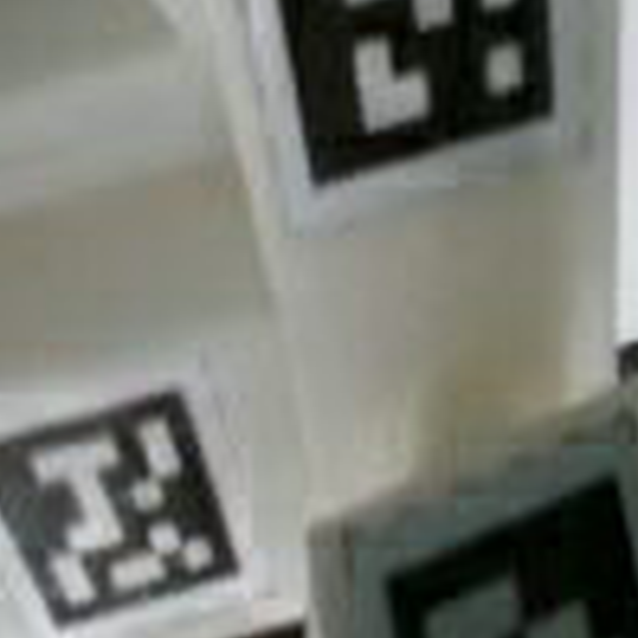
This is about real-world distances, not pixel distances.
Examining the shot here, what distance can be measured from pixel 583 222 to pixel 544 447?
1.3 cm

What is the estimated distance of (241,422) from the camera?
0.098 meters

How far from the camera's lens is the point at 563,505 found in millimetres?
81

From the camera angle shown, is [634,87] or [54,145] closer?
[54,145]

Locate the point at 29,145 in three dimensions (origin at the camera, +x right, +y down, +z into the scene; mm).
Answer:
(-25, -8, 93)

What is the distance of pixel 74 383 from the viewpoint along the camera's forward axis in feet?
0.311

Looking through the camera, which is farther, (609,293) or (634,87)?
(634,87)

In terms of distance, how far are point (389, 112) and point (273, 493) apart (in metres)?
0.032

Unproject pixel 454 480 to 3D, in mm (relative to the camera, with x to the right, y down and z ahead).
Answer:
(11, 7, 81)

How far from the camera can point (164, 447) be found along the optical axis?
0.100m

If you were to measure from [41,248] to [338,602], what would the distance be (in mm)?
35

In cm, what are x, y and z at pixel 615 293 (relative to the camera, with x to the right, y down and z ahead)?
(2.7, -0.1, 9.1)

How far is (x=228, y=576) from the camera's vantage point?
0.111 m

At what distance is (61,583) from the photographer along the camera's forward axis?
10.9cm

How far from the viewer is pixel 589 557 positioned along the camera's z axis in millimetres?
79

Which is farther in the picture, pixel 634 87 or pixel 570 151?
pixel 634 87

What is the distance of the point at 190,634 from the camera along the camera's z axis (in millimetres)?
116

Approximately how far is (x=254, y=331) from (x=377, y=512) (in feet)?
0.056

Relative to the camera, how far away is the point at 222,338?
9.2cm
